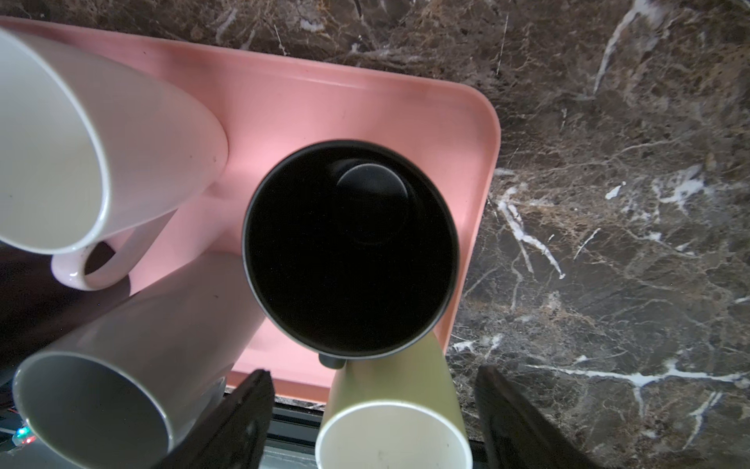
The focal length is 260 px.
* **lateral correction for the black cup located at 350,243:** left
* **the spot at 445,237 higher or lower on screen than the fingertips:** higher
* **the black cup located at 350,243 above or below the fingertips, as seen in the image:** above
